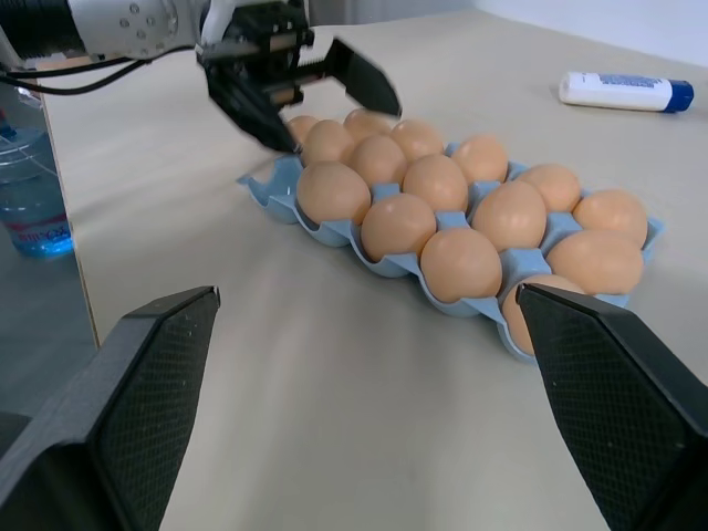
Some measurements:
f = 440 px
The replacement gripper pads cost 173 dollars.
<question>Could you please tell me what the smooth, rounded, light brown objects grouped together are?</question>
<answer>They are eggs.</answer>
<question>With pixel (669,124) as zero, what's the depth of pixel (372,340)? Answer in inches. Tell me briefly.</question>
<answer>Approximately -8.4 inches.</answer>
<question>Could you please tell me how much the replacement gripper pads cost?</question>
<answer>173 dollars</answer>
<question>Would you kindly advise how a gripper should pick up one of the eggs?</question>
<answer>Grip it gently around its sides with light, even pressure so the shell doesn't crack.</answer>
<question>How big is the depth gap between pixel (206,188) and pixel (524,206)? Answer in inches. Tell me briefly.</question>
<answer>Close to 3.7 inches.</answer>
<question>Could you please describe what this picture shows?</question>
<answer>A tray of brown eggs sits on a pale table beside a white tube with a blue cap, with a robot arm reaching in from the upper left and black gripper fingers in the foreground.</answer>
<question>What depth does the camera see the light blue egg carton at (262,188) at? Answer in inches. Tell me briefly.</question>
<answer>Depth: 12.5 inches.</answer>
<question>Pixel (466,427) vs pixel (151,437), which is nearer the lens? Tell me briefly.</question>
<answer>Pixel (151,437) is the nearer one.</answer>
